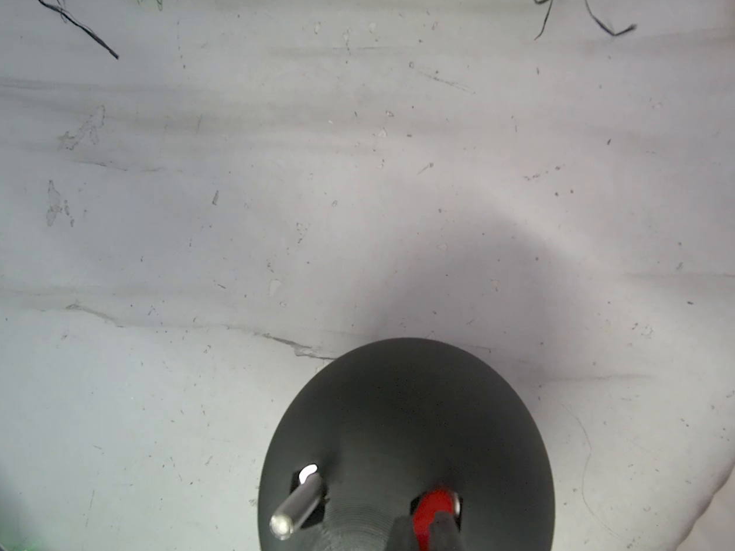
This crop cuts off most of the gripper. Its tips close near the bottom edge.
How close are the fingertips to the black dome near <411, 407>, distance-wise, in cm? 3.9
